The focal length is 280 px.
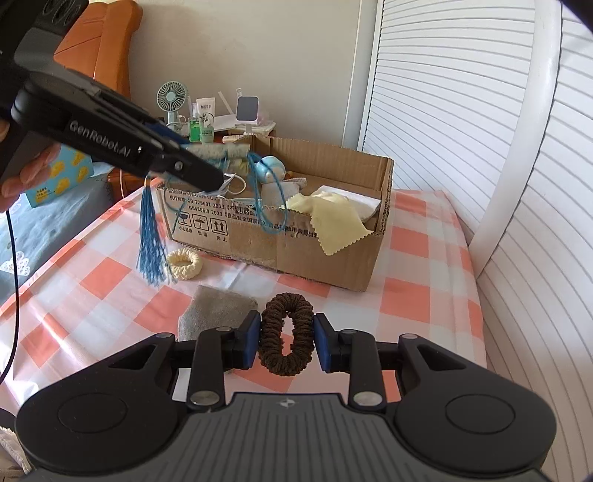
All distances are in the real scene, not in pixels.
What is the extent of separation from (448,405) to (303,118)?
105.8 centimetres

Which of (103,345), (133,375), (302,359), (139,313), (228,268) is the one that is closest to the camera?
(133,375)

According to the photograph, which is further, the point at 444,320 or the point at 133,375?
the point at 444,320

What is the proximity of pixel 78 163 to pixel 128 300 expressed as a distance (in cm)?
63.0

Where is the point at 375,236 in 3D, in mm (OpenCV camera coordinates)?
(74, -15, 230)

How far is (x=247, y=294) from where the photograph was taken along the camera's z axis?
27.5 centimetres

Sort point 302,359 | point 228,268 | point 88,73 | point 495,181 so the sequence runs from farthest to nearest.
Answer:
point 88,73 → point 495,181 → point 228,268 → point 302,359

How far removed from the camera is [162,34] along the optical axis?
0.68 metres

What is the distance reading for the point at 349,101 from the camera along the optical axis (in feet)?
2.96

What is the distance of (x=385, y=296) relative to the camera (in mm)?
279

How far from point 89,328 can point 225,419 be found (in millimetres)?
258

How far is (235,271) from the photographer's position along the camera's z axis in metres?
0.30

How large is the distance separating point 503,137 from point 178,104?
0.84 meters

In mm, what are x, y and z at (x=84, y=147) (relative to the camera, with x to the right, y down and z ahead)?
(-88, -45, 88)

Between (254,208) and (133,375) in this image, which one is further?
(254,208)

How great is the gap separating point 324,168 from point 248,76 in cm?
65.1

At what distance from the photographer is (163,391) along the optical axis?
59 millimetres

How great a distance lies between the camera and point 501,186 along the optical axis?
29.2cm

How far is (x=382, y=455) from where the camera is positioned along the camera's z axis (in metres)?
0.04

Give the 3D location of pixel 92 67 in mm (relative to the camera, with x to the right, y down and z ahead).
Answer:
(-648, -615, 574)

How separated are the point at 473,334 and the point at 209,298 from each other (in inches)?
10.65

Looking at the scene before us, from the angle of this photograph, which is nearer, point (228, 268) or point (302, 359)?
point (302, 359)

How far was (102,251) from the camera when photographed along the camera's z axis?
1.016ft
